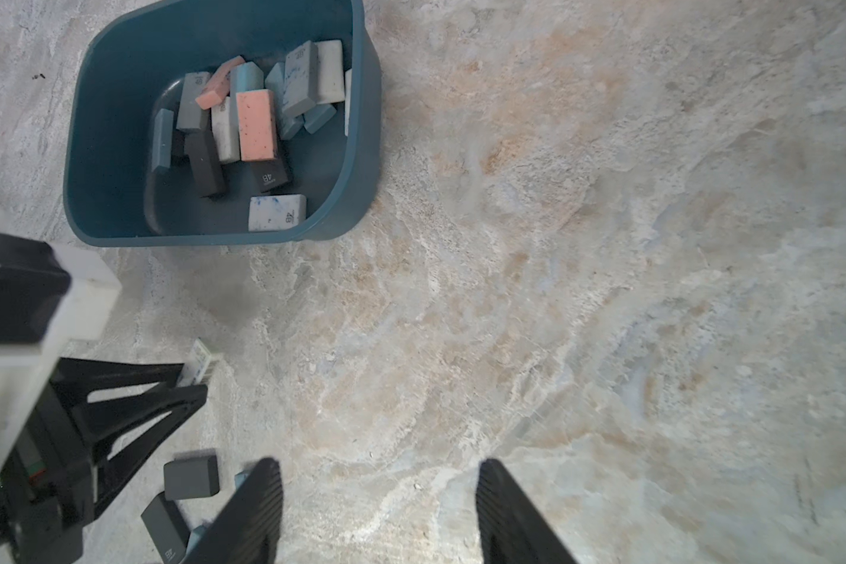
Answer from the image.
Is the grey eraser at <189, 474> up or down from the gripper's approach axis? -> Down.
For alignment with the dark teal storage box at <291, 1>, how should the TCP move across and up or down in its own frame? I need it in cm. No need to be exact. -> Left by 6 cm, up by 11 cm.
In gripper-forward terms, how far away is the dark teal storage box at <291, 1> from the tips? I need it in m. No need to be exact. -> 0.25 m.
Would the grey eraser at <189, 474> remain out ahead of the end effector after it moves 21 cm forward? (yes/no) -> No.
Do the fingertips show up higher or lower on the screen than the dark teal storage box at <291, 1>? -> Lower.
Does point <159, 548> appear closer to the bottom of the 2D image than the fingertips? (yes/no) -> Yes.
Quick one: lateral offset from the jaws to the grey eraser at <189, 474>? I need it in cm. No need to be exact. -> Left by 14 cm.
